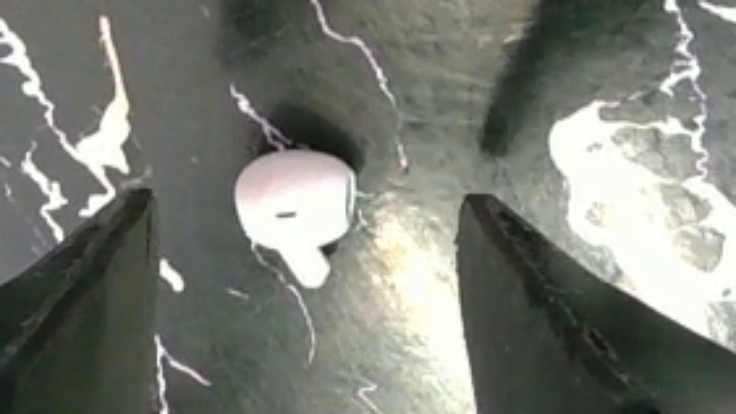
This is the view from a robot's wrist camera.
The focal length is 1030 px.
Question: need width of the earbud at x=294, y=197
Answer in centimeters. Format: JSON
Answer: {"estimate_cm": 1.8}

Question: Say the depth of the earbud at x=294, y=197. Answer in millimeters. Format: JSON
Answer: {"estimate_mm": 153}

